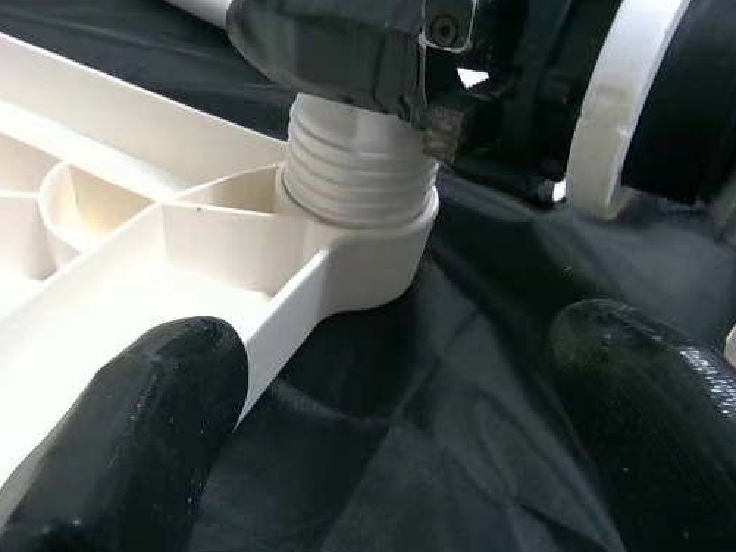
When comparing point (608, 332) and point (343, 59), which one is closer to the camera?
point (608, 332)

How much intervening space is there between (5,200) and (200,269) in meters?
0.059

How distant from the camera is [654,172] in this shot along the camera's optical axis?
0.384 ft

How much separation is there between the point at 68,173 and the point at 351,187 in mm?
91

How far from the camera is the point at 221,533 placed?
13.4cm

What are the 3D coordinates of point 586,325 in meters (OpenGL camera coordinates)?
(0.033, -0.007, -0.090)

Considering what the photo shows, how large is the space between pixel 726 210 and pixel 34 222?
0.572 feet

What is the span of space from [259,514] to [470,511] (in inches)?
2.06

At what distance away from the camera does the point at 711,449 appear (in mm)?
64

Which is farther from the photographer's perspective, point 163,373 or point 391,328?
point 391,328

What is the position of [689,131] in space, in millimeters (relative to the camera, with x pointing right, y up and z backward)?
(58, 26, -110)

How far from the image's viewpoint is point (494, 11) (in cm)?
11.0

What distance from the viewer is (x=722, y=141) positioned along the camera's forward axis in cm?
10.9

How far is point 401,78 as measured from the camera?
0.125 m

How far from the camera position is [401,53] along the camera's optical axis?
4.80 inches

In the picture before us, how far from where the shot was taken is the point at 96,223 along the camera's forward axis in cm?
18.8

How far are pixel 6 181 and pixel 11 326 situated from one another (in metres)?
0.089

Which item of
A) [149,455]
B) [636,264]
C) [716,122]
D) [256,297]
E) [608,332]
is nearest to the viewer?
[149,455]

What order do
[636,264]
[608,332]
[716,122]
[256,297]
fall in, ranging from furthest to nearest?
1. [636,264]
2. [256,297]
3. [716,122]
4. [608,332]

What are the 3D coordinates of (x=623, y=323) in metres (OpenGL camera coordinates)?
(0.036, -0.007, -0.084)

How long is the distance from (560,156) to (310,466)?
95 mm

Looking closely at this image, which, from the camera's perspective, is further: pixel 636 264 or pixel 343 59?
pixel 636 264

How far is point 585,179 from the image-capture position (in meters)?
0.115
